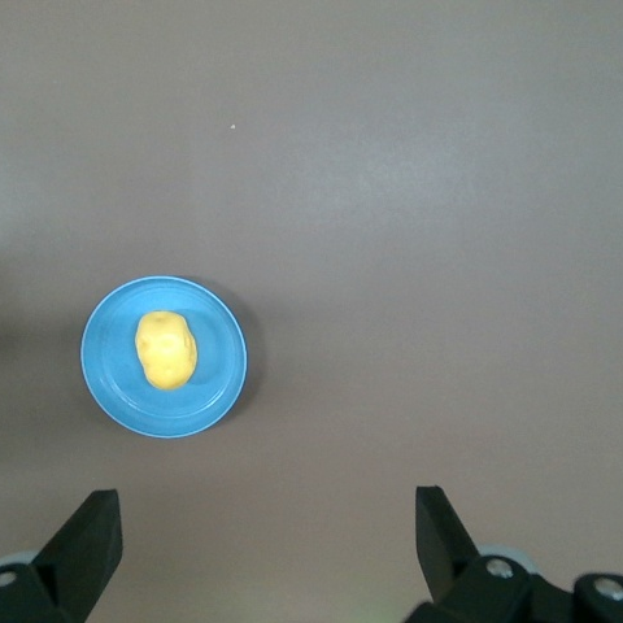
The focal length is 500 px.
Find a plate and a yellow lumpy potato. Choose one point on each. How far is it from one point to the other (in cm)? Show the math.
Plate: pixel (152, 412), depth ≈ 61.5 cm
Yellow lumpy potato: pixel (166, 349), depth ≈ 56.8 cm
Difference in the image plane ≈ 8.6 cm
Depth difference = 61.5 - 56.8 = 4.7 cm
Straight-line distance = √(difference in the image plane² + depth difference²) = √(8.6² + 4.7²) = 9.8 cm
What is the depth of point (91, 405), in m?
0.629
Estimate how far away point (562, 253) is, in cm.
59.5
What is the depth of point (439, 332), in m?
0.612
